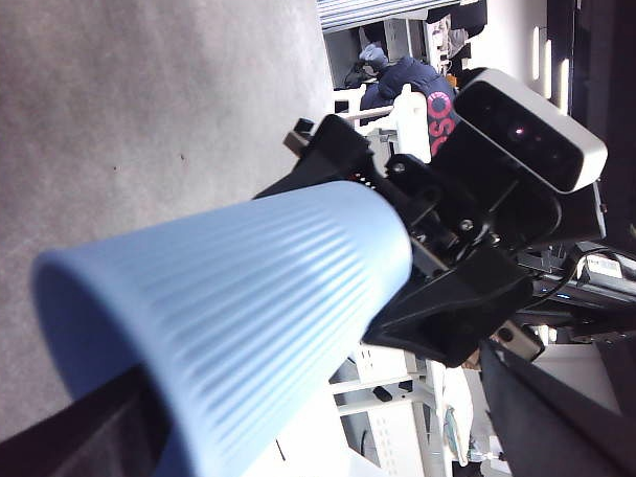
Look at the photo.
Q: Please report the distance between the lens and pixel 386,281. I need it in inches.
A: I'd estimate 6.2 in.
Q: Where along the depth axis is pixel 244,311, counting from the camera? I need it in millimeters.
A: Approximately 104 mm.
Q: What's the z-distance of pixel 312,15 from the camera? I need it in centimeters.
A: About 76.3 cm.
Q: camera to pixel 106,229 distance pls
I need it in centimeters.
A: The depth is 30.0 cm.
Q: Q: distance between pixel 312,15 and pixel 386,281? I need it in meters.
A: Looks like 0.710 m.
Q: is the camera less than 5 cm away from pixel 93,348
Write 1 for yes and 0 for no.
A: 0
